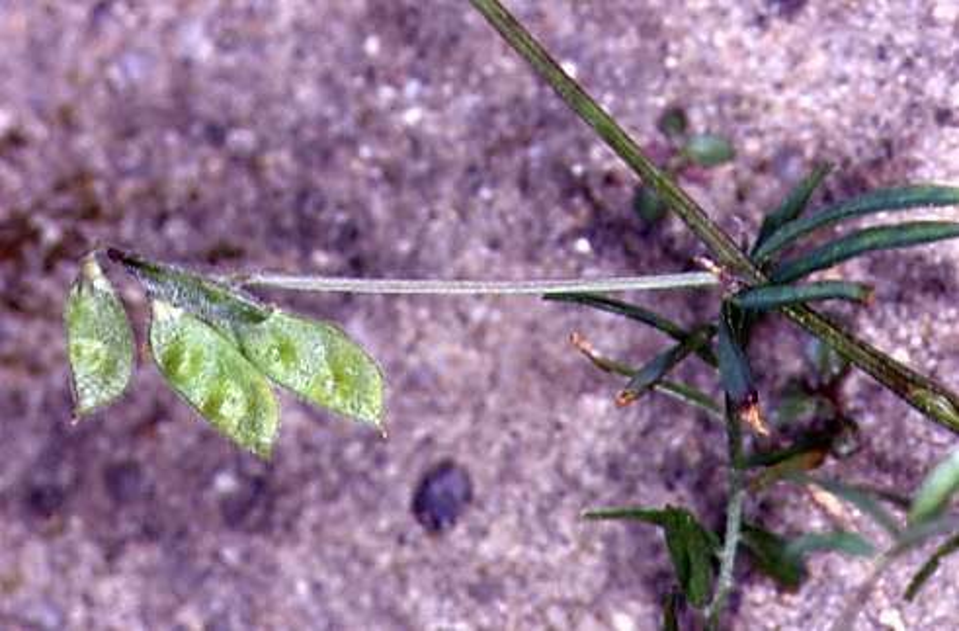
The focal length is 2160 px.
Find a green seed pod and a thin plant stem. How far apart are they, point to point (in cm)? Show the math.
Green seed pod: at (96, 340), depth: about 11.8 cm
Thin plant stem: at (471, 288), depth: about 11.7 cm
Gap in the image plane: about 2.1 cm
Depth gap = 11.8 - 11.7 = 0.1 cm
Distance = sqrt(gap in the image plane^2 + depth gap^2) = sqrt(2.1^2 + 0.1^2) = 2.1 cm
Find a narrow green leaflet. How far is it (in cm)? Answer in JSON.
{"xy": [633, 315], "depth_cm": 13.1}
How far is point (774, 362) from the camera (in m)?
0.151
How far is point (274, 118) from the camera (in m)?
0.165
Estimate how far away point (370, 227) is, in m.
0.162
